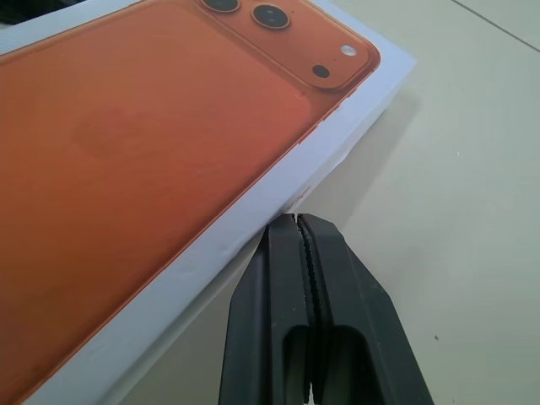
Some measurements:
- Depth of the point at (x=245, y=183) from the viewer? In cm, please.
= 9.0
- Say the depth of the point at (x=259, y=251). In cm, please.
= 7.7
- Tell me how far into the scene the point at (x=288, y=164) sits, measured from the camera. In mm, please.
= 95
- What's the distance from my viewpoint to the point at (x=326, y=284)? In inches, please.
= 2.5
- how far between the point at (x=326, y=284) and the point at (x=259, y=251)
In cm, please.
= 2.0
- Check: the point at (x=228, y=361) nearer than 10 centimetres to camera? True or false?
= True.
